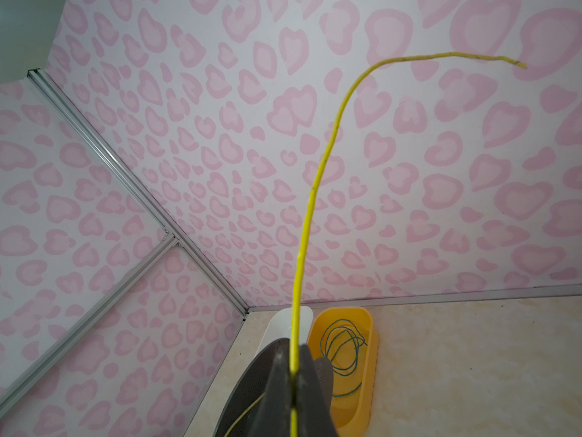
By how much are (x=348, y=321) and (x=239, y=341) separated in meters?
0.432

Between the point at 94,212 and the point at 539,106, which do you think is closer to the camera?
the point at 539,106

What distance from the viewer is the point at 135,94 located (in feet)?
2.027

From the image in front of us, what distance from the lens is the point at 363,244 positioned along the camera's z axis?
600mm

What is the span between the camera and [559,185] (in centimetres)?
38.2

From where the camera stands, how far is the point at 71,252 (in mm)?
663

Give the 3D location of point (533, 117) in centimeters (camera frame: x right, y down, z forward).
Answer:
(34.9, -13.6, 35.1)

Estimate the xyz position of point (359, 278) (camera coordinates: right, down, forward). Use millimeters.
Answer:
(189, 154, 670)

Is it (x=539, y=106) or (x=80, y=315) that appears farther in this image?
(x=80, y=315)

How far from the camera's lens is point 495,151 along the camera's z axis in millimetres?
392

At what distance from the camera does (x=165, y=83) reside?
22.50 inches

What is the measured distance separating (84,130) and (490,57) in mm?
963

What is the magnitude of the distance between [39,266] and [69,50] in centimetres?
51.1

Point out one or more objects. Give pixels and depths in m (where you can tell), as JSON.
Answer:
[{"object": "bin", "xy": [369, 381], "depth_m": 0.475}, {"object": "green cable", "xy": [341, 348]}, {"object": "yellow cable", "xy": [309, 212]}]

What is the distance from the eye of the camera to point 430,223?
502 millimetres

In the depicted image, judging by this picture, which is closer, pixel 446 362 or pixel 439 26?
pixel 439 26

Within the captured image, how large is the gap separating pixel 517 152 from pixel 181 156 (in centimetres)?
72.4

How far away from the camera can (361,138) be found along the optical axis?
0.467m
